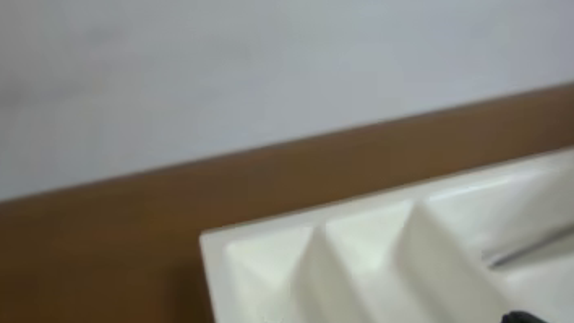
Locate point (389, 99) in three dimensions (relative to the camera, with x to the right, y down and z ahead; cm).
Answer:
(12.8, -7.8, 67.4)

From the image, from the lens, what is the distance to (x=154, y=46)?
22.79 inches

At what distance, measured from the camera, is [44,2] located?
533 millimetres

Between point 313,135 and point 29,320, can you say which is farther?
point 313,135

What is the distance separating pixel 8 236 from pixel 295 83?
1.188ft

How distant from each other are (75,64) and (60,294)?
0.256m

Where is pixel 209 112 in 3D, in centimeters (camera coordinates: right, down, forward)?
(-9.3, -5.8, 62.4)

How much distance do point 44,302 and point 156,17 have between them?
316 millimetres

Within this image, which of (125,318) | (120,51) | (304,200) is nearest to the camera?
(125,318)

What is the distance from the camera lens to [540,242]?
44.0cm

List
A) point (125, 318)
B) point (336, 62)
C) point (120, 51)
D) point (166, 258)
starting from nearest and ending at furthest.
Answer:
point (125, 318) < point (166, 258) < point (120, 51) < point (336, 62)

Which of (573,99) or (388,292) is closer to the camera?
(388,292)

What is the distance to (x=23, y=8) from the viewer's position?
52.9 centimetres

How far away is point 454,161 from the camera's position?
1.868 ft

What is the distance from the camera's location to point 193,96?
0.611 meters

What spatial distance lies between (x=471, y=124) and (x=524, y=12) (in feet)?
0.527

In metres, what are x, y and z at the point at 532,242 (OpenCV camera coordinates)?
(0.199, 0.066, 0.441)

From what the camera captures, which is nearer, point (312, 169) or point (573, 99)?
point (312, 169)

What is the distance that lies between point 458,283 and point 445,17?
38.6 cm

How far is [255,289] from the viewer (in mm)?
411

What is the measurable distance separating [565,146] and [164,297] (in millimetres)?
437

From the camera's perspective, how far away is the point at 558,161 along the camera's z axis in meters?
0.454

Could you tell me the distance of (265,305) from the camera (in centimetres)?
40.8
